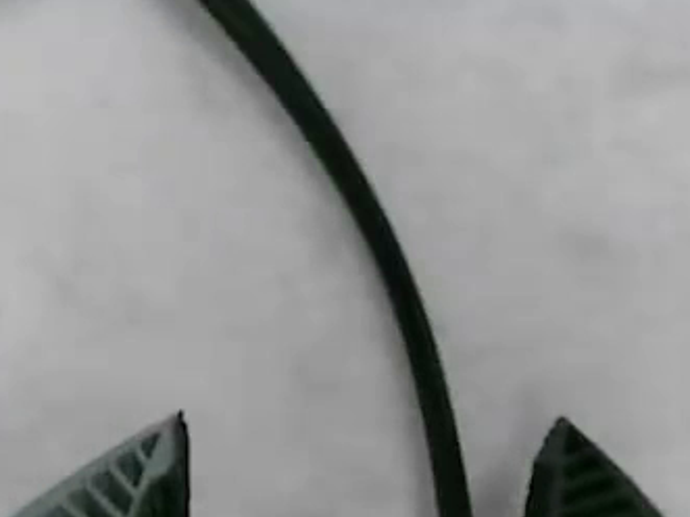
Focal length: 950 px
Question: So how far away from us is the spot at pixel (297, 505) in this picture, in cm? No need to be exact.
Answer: Roughly 14 cm.

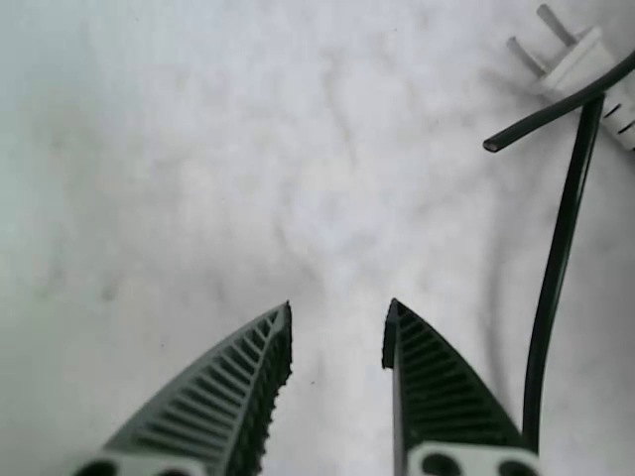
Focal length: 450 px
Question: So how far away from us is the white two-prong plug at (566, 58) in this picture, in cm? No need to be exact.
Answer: Roughly 13 cm.

